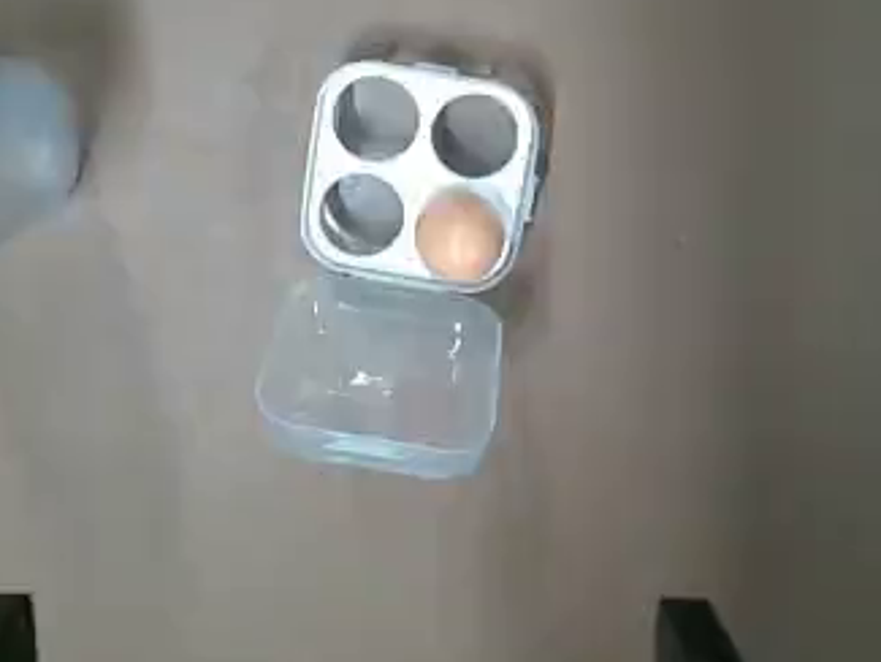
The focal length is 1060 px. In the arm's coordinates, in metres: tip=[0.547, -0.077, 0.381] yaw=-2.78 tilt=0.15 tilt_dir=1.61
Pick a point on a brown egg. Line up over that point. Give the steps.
Brown egg: at (462, 237)
Spot straight below the gripper: (439, 180)
Gap right in the picture ≈ 0.011 m
Gap up in the picture ≈ -0.021 m
Picture right, in the arm's axes = (cos(yaw), sin(yaw)) = (cos(-2.78), sin(-2.78)) = (-0.935, -0.354)
Picture up, in the arm's axes = (-sin(yaw), cos(yaw)) = (0.354, -0.935)
Move = gap right · picture right + gap up · picture up = 0.011 · (-0.935, -0.354) + (-0.021) · (0.354, -0.935) = (-0.018, 0.016) m
Target = tip + move = (0.547, -0.077) + (-0.018, 0.016) = (0.529, -0.061) m
Distance to move = √((-0.018)² + 0.016²) = 0.024 m
Already lined up (within 0.02 m)? 0.024 ≥ 0.02, so no
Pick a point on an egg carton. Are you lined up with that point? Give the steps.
Egg carton: at (407, 134)
Spot straight below the gripper: (439, 180)
Gap right in the picture ≈ -0.016 m
Gap up in the picture ≈ 0.020 m
Picture right, in the arm's axes = (cos(yaw), sin(yaw)) = (cos(-2.78), sin(-2.78)) = (-0.935, -0.354)
Picture up, in the arm's axes = (-sin(yaw), cos(yaw)) = (0.354, -0.935)
Move = gap right · picture right + gap up · picture up = -0.016 · (-0.935, -0.354) + 0.020 · (0.354, -0.935) = (0.022, -0.013) m
Target = tip + move = (0.547, -0.077) + (0.022, -0.013) = (0.569, -0.090) m
Distance to move = √(0.022² + (-0.013)²) = 0.026 m
Lined up (within 0.02 m)? 0.026 ≥ 0.02, so no
